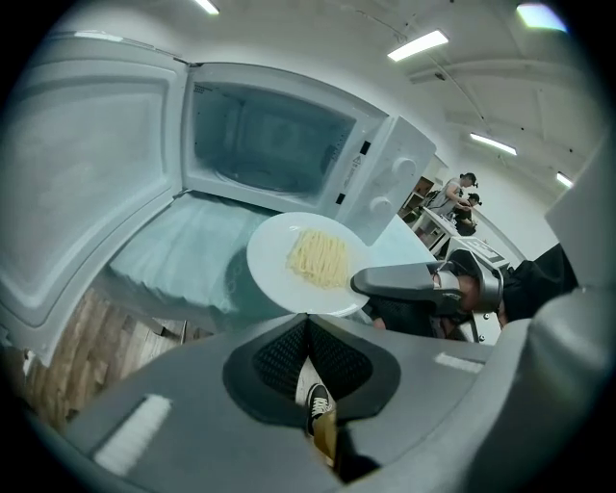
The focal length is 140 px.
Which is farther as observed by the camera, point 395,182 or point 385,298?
point 395,182

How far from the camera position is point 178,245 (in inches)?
6.49

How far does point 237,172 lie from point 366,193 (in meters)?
0.272

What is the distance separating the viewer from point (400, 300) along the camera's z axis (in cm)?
11.1

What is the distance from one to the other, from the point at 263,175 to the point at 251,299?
0.951ft

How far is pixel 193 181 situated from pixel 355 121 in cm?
30.6

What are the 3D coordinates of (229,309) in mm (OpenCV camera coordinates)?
(-85, 72, 141)

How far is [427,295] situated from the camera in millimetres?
98

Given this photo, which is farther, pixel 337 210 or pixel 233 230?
pixel 337 210

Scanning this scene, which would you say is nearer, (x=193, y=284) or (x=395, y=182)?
(x=193, y=284)

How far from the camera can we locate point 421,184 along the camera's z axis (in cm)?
425.3

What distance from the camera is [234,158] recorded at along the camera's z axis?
1.181ft

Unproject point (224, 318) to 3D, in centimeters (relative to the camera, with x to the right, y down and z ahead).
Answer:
(-8.9, 8.1, 13.6)

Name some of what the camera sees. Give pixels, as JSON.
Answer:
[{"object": "noodles", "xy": [319, 257]}, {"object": "plate", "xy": [280, 273]}]

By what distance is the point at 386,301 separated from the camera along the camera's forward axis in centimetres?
12.3

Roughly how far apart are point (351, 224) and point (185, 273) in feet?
0.906

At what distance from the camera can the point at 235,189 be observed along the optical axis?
0.829 ft

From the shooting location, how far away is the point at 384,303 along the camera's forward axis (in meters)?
0.126
